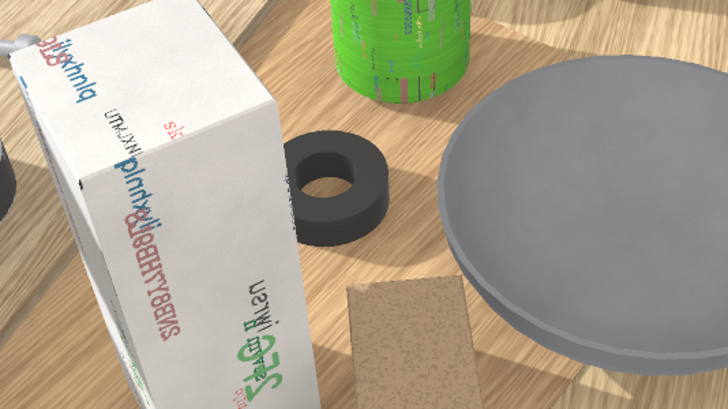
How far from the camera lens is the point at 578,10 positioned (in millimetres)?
679

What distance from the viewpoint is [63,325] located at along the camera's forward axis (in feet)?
1.761

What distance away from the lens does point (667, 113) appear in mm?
572

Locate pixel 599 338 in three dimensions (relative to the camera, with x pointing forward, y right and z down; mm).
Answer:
(510, 106, 60)

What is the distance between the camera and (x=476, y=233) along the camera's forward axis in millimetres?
534

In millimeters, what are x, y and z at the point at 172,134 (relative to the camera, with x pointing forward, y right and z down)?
(338, -57, -21)

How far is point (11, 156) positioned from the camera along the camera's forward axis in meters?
0.603

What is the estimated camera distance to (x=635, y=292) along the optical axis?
0.528 meters

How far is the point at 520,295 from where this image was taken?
0.522 meters

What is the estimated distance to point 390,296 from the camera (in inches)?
18.63

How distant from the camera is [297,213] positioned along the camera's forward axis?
552mm
